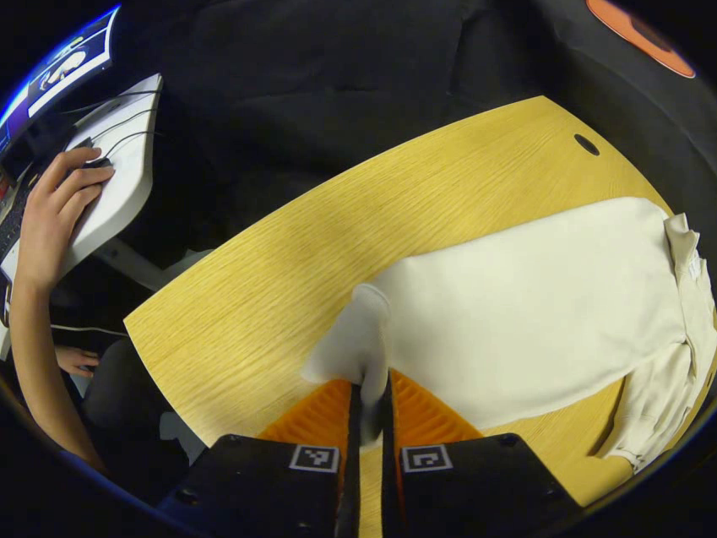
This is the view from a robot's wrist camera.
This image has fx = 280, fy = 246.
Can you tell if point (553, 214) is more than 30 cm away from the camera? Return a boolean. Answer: false
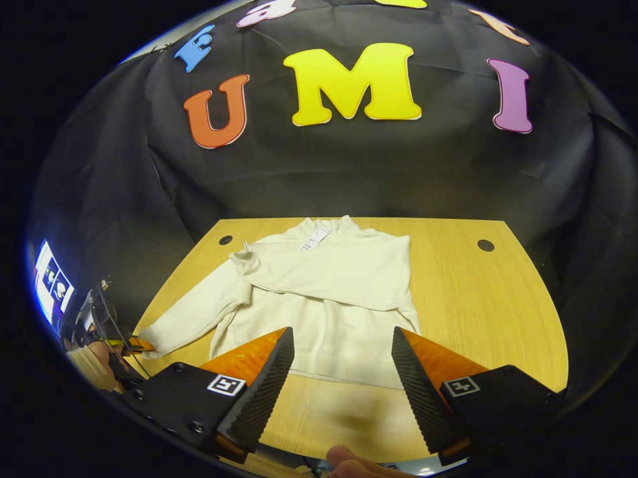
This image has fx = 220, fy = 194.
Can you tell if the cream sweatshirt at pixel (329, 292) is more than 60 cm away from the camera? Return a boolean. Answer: false
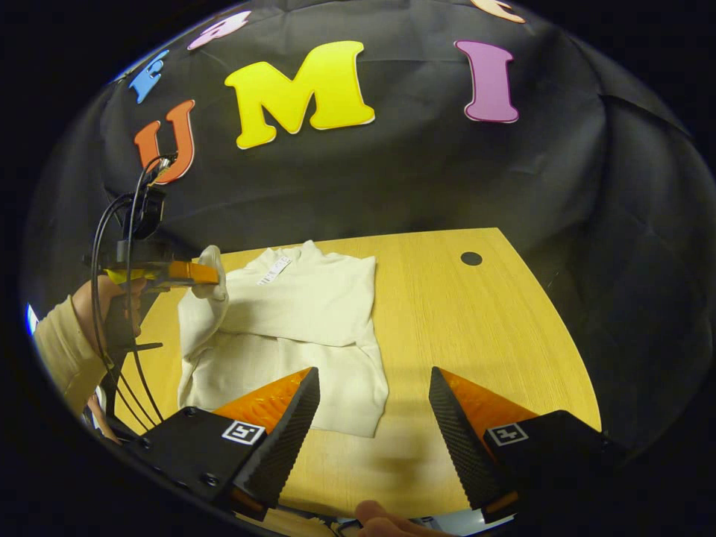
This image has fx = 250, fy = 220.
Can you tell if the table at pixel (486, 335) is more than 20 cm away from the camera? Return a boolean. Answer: true
